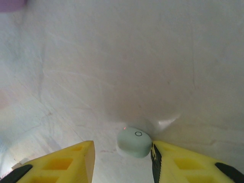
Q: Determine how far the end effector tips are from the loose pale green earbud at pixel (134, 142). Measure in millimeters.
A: Approx. 11 mm
